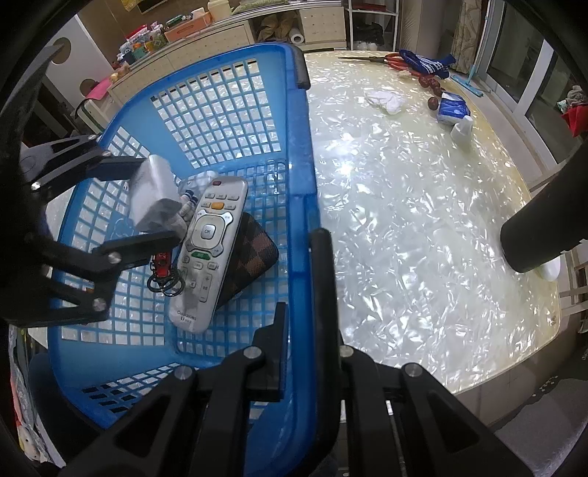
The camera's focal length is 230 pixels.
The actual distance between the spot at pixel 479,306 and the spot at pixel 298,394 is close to twenty-one centimetres.
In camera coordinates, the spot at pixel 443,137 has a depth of twenty-three centimetres.
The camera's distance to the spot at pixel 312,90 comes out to twenty-nine centimetres.
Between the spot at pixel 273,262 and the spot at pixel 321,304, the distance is fourteen centimetres.
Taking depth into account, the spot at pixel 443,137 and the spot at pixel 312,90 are twenty-one centimetres apart.
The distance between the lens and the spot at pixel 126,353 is fourteen centimetres.
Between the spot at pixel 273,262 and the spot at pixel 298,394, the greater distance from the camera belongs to the spot at pixel 273,262.
